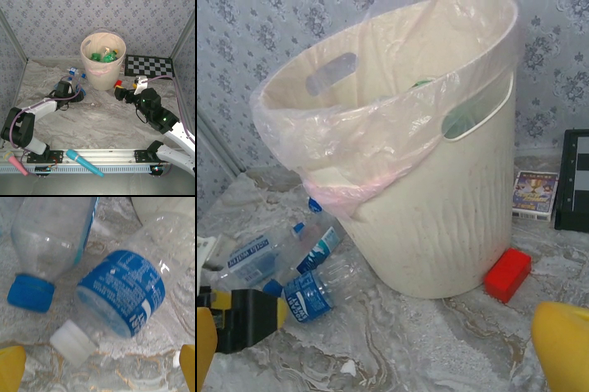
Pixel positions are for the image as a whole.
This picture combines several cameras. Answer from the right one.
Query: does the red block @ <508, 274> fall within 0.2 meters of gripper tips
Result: no
